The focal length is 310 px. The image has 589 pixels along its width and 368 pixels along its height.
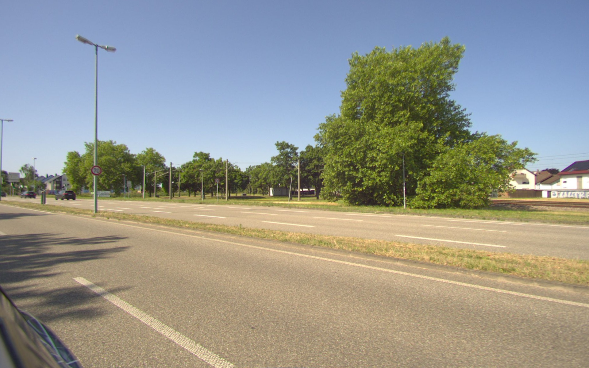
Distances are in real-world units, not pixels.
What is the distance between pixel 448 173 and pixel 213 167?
49.2m

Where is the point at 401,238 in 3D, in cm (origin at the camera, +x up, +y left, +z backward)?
(-175, -363, -995)

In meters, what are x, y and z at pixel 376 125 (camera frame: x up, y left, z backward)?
(5.33, -8.28, -29.11)

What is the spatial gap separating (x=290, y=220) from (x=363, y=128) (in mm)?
14519

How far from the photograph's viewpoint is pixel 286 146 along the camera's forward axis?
2471 inches

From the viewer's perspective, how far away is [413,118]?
29.4 m

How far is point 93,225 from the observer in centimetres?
1286

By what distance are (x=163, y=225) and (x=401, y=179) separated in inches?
787

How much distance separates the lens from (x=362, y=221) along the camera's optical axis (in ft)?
51.6

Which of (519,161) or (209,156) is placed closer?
(519,161)

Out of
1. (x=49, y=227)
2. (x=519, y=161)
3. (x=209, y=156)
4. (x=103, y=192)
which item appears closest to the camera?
(x=49, y=227)

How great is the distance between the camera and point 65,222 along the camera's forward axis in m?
14.6

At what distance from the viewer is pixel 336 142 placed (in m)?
28.4

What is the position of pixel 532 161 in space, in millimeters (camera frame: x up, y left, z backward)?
(1872, -22090, -27920)

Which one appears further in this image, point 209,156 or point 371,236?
point 209,156

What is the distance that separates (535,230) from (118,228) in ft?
54.0

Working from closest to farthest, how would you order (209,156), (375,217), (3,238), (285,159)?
(3,238) → (375,217) → (285,159) → (209,156)

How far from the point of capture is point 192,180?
229 ft

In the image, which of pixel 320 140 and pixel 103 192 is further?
pixel 103 192

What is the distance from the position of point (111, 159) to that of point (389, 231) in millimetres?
84068

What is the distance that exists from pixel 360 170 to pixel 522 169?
49.9ft

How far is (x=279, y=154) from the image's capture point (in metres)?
65.9

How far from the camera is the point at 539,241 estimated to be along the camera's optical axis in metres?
9.29
